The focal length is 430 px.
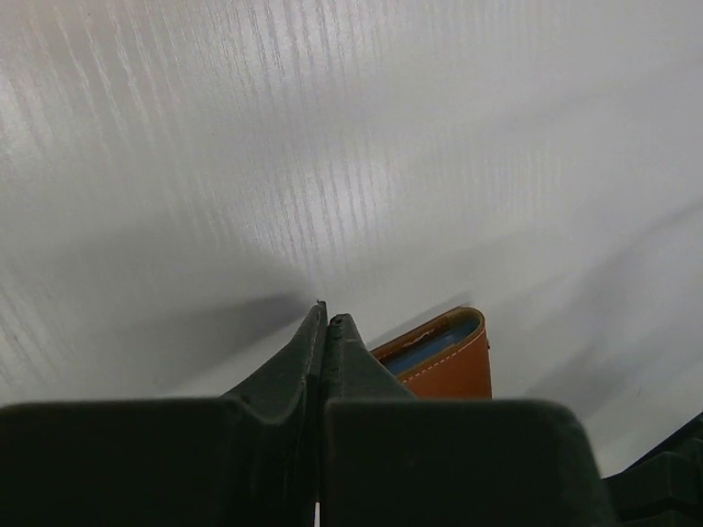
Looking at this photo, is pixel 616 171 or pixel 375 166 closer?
pixel 375 166

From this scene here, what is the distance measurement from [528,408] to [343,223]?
122 mm

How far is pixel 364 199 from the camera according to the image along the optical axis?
0.497 feet

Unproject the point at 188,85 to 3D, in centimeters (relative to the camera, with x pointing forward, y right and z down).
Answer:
(11.5, -4.5, -4.9)

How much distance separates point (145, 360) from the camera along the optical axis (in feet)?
0.446

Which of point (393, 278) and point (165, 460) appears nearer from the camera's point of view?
point (165, 460)

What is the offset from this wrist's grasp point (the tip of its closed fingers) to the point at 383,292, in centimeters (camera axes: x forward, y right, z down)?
(2.1, 1.8, -0.9)

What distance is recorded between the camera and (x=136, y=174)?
0.382 ft

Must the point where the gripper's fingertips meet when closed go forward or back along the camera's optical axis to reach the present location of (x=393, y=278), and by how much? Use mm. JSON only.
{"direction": "forward", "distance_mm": 21}

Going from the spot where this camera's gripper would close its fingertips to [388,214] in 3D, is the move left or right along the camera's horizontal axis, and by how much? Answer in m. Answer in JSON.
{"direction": "right", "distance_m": 0.019}

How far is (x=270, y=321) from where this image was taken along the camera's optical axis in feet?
0.497

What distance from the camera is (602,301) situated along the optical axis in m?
0.247

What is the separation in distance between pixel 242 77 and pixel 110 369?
0.096 metres

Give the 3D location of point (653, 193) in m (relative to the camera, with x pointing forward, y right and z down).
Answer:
(0.232, 0.163, -0.041)

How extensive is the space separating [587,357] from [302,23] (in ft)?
0.801

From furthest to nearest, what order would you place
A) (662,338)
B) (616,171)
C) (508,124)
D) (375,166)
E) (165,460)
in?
(662,338), (616,171), (508,124), (375,166), (165,460)

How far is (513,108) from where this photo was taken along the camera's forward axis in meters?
0.168

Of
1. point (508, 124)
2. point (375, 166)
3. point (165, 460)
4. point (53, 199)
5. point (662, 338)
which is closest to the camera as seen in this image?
point (165, 460)

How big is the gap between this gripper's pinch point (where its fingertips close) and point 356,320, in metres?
0.021

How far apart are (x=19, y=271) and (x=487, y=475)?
0.420ft

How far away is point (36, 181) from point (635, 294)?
0.981 feet

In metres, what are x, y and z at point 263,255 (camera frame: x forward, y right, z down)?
(0.142, -0.030, -0.004)

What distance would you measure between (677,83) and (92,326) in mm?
272

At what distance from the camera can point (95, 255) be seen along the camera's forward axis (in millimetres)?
119

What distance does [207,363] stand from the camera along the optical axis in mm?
146

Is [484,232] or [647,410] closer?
[484,232]

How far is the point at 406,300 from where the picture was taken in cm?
17.8
